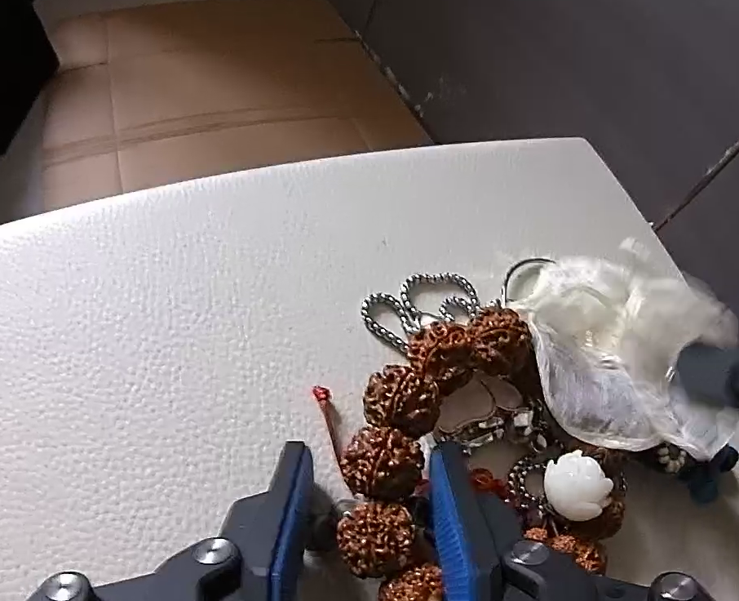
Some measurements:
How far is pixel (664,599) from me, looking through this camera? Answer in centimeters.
5.8cm
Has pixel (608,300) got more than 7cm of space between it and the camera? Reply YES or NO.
YES
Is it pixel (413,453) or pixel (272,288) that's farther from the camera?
pixel (272,288)
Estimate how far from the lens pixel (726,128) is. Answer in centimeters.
42.8cm
